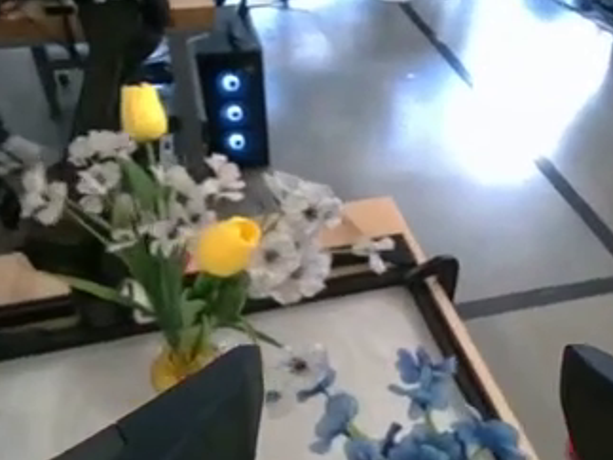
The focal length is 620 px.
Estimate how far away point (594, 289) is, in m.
1.97
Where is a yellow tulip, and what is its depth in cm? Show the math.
Position in the image: (141, 113)
Edges: (144, 84), (144, 141)
Size in the image = 141 − 84 = 57 px
Real size ≈ 4.8 cm
Distance from the camera = focal length × real size / size in the image = 620 × 4.8 / 57 = 52.2 cm
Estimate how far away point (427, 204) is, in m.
2.27
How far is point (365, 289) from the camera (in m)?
0.78
